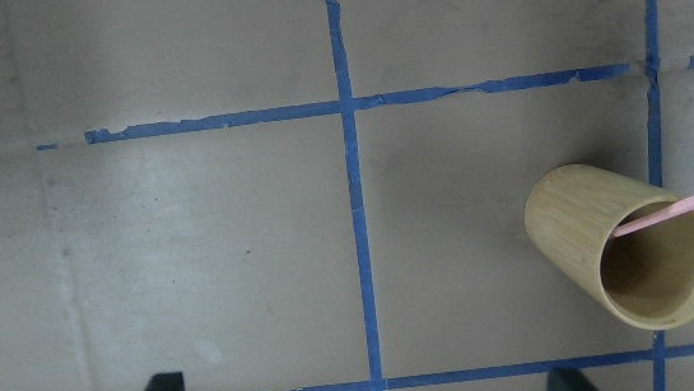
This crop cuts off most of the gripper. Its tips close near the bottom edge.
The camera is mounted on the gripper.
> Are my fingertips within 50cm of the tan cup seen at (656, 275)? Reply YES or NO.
YES
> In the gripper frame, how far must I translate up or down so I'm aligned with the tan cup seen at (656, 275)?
3.5cm down
